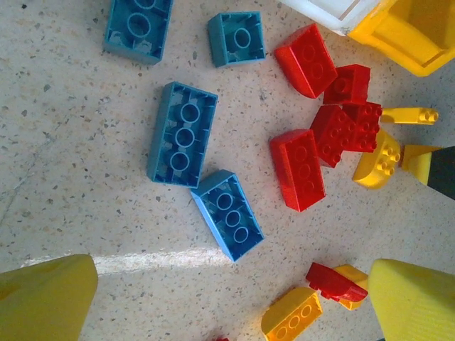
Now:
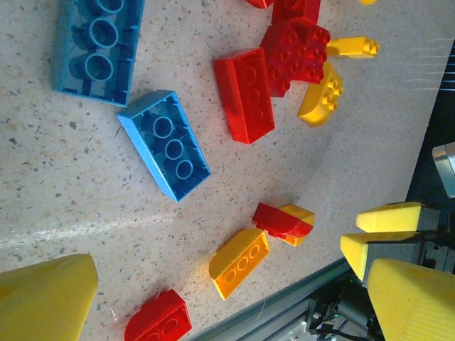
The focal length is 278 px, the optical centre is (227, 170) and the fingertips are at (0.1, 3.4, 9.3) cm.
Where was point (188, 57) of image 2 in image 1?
[248, 140]
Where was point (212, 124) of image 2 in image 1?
[268, 192]
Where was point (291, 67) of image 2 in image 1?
[341, 142]
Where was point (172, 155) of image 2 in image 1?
[231, 223]
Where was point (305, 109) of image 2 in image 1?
[359, 174]
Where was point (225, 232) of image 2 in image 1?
[278, 288]
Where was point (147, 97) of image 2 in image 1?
[214, 175]
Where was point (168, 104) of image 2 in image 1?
[230, 182]
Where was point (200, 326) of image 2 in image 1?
out of view
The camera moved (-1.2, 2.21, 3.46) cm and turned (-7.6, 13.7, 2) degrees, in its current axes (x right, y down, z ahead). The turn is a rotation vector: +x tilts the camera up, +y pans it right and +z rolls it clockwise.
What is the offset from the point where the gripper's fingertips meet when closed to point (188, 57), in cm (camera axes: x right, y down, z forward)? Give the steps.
In image 1: (248, 140)
Lens distortion: small
With the camera's turn undone = (248, 140) rotated by (7.6, -13.7, -2) degrees = (179, 102)
Shift in y = 102 − 57 = 45 px
Pixels from centre = 102 − 170 = -68 px
Depth = (focal length × move down − pixels from centre × move ahead) / shift = (278 × 2.21 − (-68) × 3.46) / 45 = (614.38 − (-235.28)) / 45 = 849.66 / 45 = 18.9 cm
Right of the camera = (x − centre x) × depth / focal length = (188 − 227) × 18.9 / 278 = -2.7 cm
Down from the camera = (y − centre y) × depth / focal length = (57 − 170) × 18.9 / 278 = -7.7 cm
From the fingertips = (right, down, depth) − fingertips = (-2.7, -7.7, 18.9) − (0.1, 3.4, 9.3) = (-2.8, -11.1, 9.6) cm
Is that point where the fingertips would close? no
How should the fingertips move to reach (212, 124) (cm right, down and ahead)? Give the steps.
In image 1: (268, 192)
Lens distortion: small
With the camera's turn undone = (268, 192) rotated by (7.6, -13.7, -2) degrees = (201, 155)
Shift in y = 155 − 124 = 31 px
Pixels from centre = 155 − 170 = -15 px
Depth = (focal length × move down − pixels from centre × move ahead) / shift = (278 × 2.21 − (-15) × 3.46) / 31 = (614.38 − (-51.9)) / 31 = 666.28 / 31 = 21.5 cm
Right of the camera = (x − centre x) × depth / focal length = (212 − 227) × 21.5 / 278 = -1.2 cm
Down from the camera = (y − centre y) × depth / focal length = (124 − 170) × 21.5 / 278 = -3.6 cm
From the fingertips = (right, down, depth) − fingertips = (-1.2, -3.6, 21.5) − (0.1, 3.4, 9.3) = (-1.3, -7.0, 12.2) cm
Is that point where the fingertips would close? no
